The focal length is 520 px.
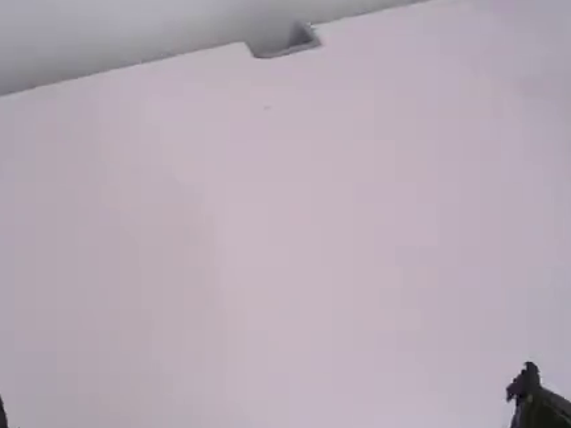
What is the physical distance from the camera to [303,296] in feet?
1.005

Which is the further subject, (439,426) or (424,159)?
(424,159)

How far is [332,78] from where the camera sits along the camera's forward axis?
0.439 meters

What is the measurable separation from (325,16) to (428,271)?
300 mm

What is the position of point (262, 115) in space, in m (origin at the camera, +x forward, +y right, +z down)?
(0.400, -0.018, -0.076)

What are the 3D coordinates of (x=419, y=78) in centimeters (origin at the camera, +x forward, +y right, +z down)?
(45.0, 11.4, -11.6)

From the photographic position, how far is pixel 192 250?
12.48 inches

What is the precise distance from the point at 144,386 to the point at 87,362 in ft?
0.111

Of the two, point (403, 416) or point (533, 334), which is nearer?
point (403, 416)

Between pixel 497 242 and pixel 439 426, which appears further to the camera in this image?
pixel 497 242

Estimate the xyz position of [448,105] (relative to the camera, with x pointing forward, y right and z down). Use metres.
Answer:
(0.432, 0.133, -0.089)

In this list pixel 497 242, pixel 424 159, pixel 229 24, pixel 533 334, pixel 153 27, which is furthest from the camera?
pixel 229 24

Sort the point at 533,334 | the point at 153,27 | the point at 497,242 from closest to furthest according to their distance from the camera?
the point at 533,334 < the point at 497,242 < the point at 153,27

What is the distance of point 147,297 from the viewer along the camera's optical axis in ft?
0.964

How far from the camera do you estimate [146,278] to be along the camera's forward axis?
30.2 centimetres

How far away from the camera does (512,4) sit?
545 millimetres

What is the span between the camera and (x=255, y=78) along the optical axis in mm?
428

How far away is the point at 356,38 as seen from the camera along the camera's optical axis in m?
0.480

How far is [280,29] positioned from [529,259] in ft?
0.997

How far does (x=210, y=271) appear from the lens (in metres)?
0.310

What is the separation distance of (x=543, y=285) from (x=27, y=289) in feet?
1.031

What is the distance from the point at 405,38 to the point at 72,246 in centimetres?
35.0

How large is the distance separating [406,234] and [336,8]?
27.5 cm
